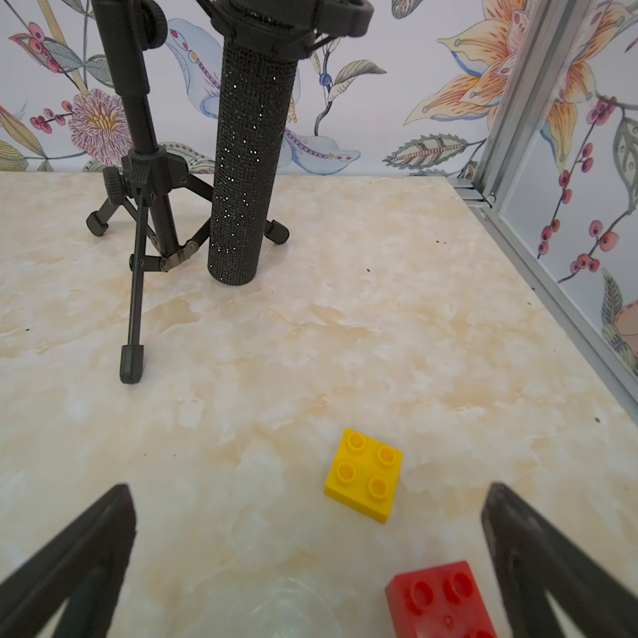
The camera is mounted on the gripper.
> If x-coordinates increased from the right edge toward the left edge, would the yellow brick at pixel <367, 461> have a lower x-coordinate than the black microphone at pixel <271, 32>? Answer in JSON.
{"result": "yes"}
> Would 'it's to the right of the black microphone' be a correct hint for locating the yellow brick at pixel <367, 461> in this photo? Answer in JSON.
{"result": "yes"}
